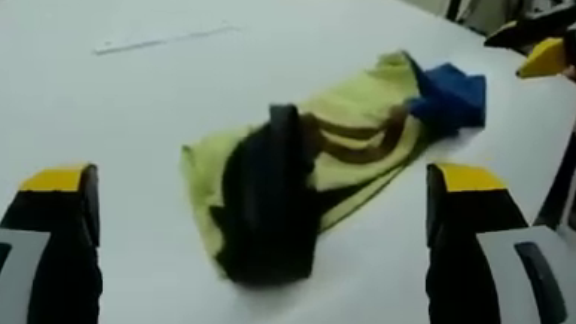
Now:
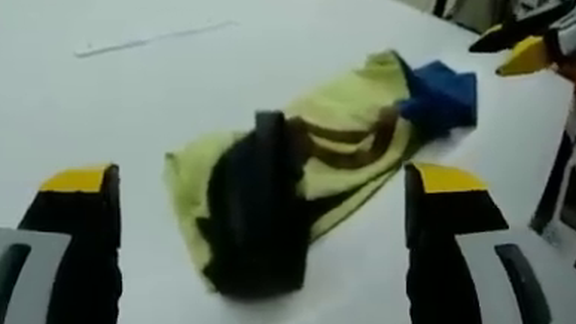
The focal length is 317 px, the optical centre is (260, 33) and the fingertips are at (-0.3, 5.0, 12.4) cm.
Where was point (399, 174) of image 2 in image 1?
[413, 171]
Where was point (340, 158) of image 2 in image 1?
[350, 153]
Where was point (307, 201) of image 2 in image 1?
[317, 193]
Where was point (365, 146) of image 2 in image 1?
[375, 142]
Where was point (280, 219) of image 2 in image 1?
[292, 210]
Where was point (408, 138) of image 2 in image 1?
[417, 136]
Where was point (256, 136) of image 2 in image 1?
[270, 128]
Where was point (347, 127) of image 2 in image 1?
[358, 124]
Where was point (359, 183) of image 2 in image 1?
[368, 178]
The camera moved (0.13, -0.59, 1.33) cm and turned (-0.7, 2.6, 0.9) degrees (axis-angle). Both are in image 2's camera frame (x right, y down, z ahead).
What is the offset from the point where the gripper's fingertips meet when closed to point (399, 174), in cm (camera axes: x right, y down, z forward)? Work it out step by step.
In image 1: (413, 171)
Lens distortion: too large to triangulate
Depth ≈ 27.1 cm
Right of the camera ≈ 13.9 cm
Down from the camera ≈ 14.1 cm
Offset = (right, down, depth) - fingertips = (13.9, 14.1, 27.1) - (-0.3, 5.0, 12.4) = (14.2, 9.1, 14.7) cm
Between the fingers? no
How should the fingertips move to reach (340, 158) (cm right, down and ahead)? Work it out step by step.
In image 1: (350, 153)
Lens distortion: noticeable, but triangulation still works here
Without the rotation = (350, 153) rotated by (0.7, -2.6, -0.9) degrees = (336, 146)
Shift in y = 146 - 158 = -12 px
Pixels from centre = 146 - 33 = 113 px
Depth = (focal length * move down - pixels from centre * move ahead) / shift = (317 * (-0.59) - 113 * 1.33) / (-12) = (-187.03 - 150.29) / (-12) = -337.32 / (-12) = 28.1 cm
Right of the camera ≈ 7.7 cm
Down from the camera ≈ 12.1 cm
Offset = (right, down, depth) - fingertips = (7.7, 12.1, 28.1) - (-0.3, 5.0, 12.4) = (8.0, 7.1, 15.7) cm
Between the fingers? no
